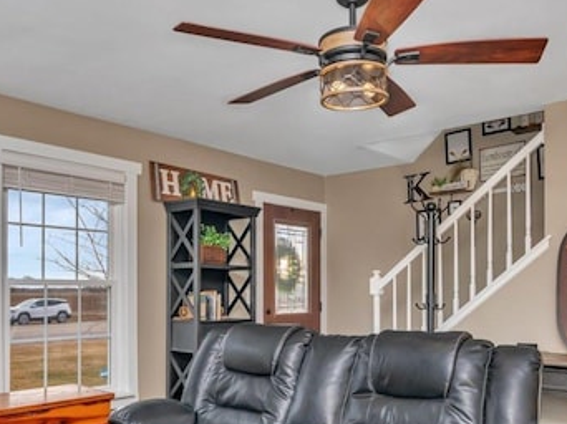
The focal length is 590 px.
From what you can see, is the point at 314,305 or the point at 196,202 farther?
the point at 314,305

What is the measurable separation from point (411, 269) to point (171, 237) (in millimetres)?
2305

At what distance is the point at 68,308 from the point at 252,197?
84.2 inches

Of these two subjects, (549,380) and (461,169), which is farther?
(461,169)

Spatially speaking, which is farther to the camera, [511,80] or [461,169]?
[461,169]

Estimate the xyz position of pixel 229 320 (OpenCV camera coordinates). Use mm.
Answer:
(-438, 881, 4685)

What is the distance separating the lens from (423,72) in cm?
366

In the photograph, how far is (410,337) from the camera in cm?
263

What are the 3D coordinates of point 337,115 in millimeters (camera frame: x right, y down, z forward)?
(381, -686, 4434)

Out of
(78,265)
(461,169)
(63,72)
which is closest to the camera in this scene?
(63,72)

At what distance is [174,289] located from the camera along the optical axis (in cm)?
467

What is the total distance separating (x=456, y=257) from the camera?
5.24m

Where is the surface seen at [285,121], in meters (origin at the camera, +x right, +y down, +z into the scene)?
(0.01, -0.66, 4.55)

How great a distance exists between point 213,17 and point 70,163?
1788mm

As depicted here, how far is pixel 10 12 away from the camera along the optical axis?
278cm

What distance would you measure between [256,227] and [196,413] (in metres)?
2.50

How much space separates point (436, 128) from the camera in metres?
4.88

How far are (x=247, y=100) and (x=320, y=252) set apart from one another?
3.41m

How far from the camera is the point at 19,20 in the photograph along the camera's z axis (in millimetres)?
2866

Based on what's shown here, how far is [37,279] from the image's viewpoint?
3.93 meters

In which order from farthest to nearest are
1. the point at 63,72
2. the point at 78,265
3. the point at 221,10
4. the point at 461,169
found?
the point at 461,169
the point at 78,265
the point at 63,72
the point at 221,10

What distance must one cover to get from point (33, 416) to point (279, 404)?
152 cm

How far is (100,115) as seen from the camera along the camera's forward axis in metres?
4.31
